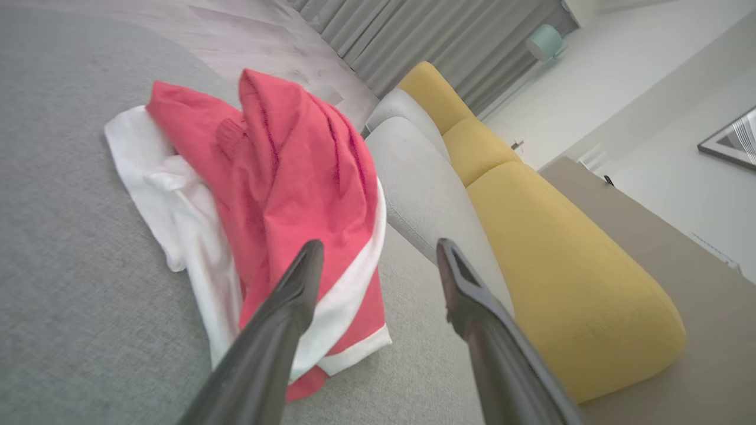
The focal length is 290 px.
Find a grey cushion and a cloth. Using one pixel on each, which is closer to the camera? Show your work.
Grey cushion: pixel (432, 213), depth ≈ 70.8 cm
Cloth: pixel (276, 154), depth ≈ 16.1 cm
Comparison: 16.1 < 70.8
Answer: cloth
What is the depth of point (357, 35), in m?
3.110
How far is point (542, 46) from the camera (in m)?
2.607
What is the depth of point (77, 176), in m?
0.157
